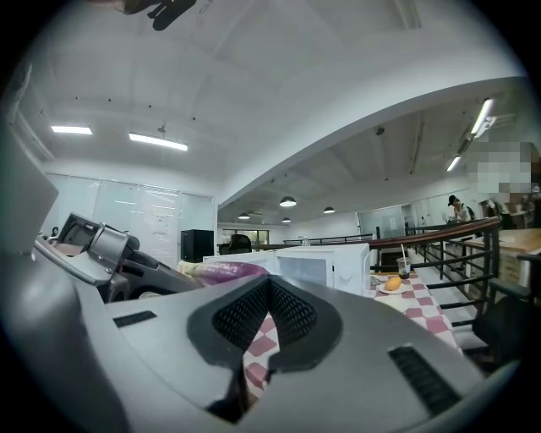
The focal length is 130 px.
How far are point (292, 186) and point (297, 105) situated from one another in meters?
3.601

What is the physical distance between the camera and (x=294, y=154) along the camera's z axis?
158.3 cm

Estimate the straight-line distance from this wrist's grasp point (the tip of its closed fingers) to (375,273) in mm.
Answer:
1043

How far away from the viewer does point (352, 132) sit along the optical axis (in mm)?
1112

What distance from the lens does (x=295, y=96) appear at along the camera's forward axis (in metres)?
1.663

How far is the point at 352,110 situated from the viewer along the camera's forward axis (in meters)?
0.991

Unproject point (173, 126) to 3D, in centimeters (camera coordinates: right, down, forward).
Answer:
(-236.3, -214.0, 226.2)

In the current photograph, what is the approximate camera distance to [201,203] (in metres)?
3.418

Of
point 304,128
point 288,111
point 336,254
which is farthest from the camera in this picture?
point 288,111

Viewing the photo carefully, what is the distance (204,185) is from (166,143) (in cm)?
174.7

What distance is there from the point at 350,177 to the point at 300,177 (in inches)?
78.44

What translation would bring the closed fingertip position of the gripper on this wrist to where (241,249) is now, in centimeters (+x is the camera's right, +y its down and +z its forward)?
(-34.9, 35.7, 134.4)

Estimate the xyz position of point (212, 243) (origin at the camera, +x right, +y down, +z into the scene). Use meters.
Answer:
(-0.965, 0.459, 1.955)

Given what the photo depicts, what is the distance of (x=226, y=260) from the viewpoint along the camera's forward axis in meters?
0.495

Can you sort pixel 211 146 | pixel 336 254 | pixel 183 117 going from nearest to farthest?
pixel 336 254 → pixel 183 117 → pixel 211 146

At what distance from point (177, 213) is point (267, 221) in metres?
4.045

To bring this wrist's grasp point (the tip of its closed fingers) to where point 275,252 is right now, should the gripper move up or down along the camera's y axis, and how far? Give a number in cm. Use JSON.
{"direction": "down", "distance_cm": 14.9}

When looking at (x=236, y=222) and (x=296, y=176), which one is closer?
(x=296, y=176)

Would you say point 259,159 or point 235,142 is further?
point 235,142

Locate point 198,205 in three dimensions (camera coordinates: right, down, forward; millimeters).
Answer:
(-2098, -285, 3355)

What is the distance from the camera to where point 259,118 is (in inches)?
93.39

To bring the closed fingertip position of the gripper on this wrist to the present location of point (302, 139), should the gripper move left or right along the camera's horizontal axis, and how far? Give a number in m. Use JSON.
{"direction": "right", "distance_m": 0.405}

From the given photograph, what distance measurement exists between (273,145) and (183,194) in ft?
9.082

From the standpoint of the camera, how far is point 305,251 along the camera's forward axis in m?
0.549

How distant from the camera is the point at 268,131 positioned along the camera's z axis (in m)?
2.153

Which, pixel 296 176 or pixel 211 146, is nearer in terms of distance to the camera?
pixel 211 146

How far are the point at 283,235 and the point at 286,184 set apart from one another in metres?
2.723
